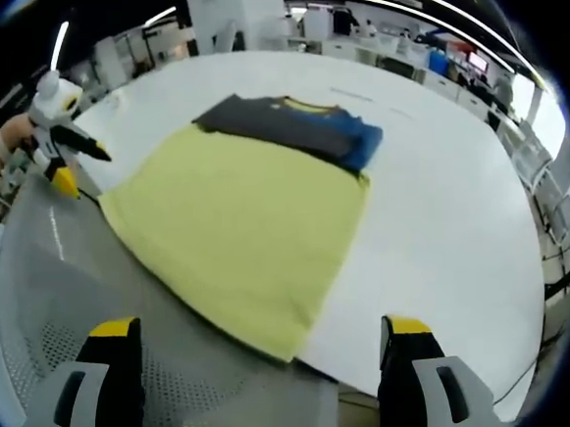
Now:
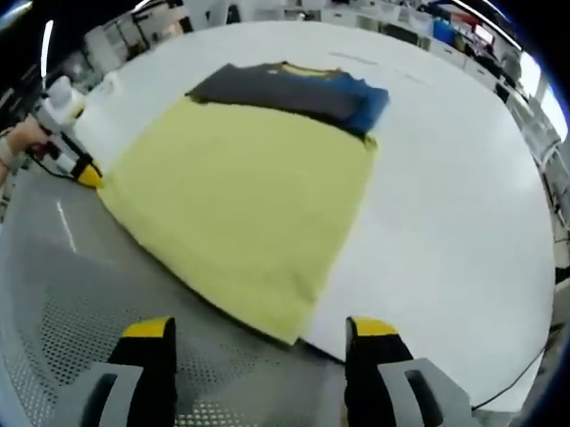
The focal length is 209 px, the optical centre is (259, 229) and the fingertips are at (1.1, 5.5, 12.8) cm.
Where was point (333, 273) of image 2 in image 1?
[328, 299]
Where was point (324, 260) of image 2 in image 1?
[319, 287]
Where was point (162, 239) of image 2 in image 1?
[163, 259]
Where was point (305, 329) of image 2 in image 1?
[301, 350]
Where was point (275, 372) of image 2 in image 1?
[270, 391]
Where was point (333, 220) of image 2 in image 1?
[327, 253]
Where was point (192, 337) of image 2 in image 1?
[190, 354]
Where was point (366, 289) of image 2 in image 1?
[359, 313]
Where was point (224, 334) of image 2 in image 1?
[222, 353]
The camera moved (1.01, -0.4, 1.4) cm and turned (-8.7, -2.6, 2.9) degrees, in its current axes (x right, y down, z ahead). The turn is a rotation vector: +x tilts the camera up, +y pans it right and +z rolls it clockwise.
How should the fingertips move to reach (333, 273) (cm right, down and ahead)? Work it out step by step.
In image 1: (328, 299)
Lens distortion: too large to triangulate
Depth by eye ≈ 16.3 cm
Right of the camera ≈ 6.1 cm
Down from the camera ≈ 3.7 cm
Offset = (right, down, depth) - fingertips = (6.1, 3.7, 16.3) - (1.1, 5.5, 12.8) = (5.0, -1.8, 3.5) cm
Would the fingertips close on that exact spot? no
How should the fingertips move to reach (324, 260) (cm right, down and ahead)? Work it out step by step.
In image 1: (319, 287)
Lens distortion: too large to triangulate
Depth by eye ≈ 16.8 cm
Right of the camera ≈ 5.4 cm
Down from the camera ≈ 2.6 cm
Offset = (right, down, depth) - fingertips = (5.4, 2.6, 16.8) - (1.1, 5.5, 12.8) = (4.3, -2.9, 4.0) cm
Would the fingertips close on that exact spot? no
